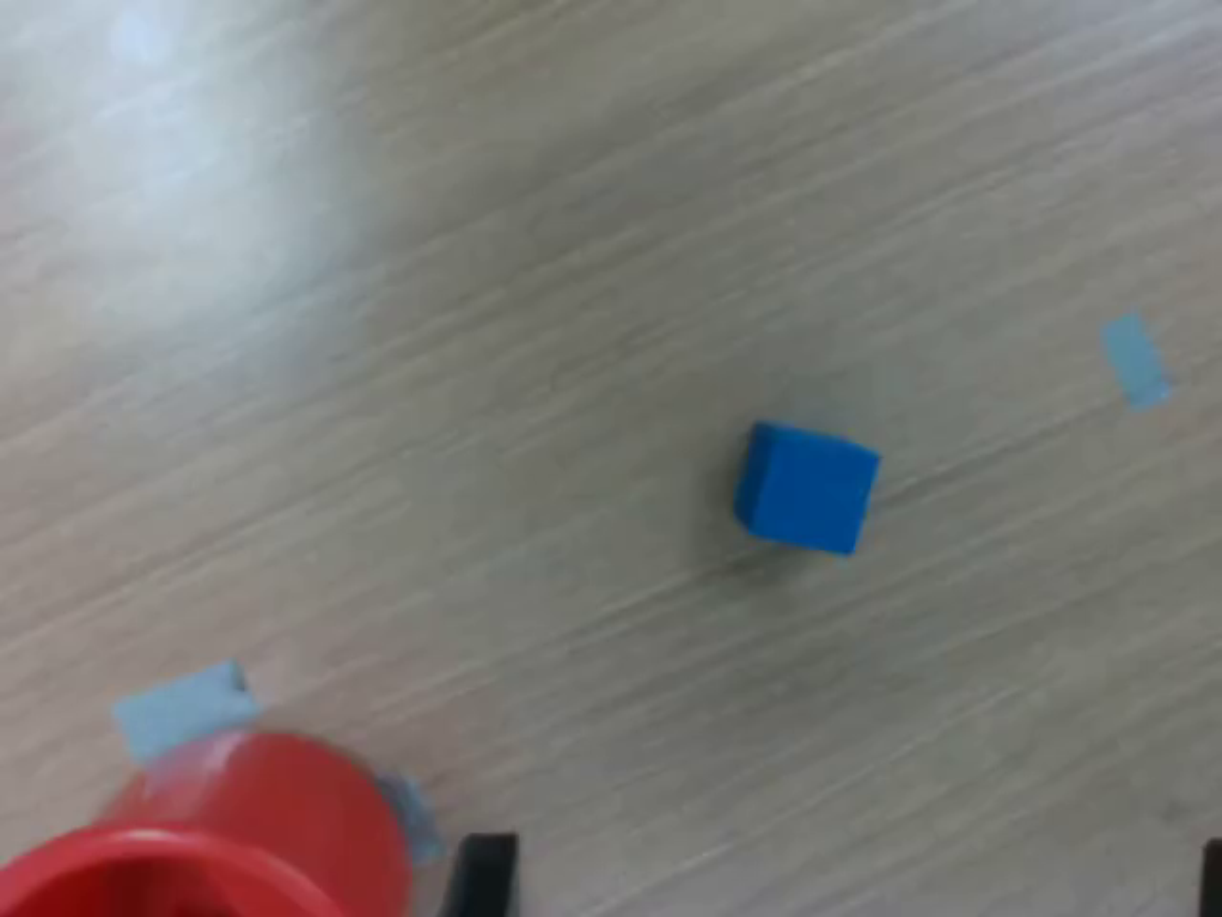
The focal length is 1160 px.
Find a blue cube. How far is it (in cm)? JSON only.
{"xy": [808, 482], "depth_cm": 26.9}
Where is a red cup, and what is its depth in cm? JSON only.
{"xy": [243, 822], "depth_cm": 23.8}
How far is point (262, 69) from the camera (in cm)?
27.6
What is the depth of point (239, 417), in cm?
28.8
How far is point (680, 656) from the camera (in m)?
0.301
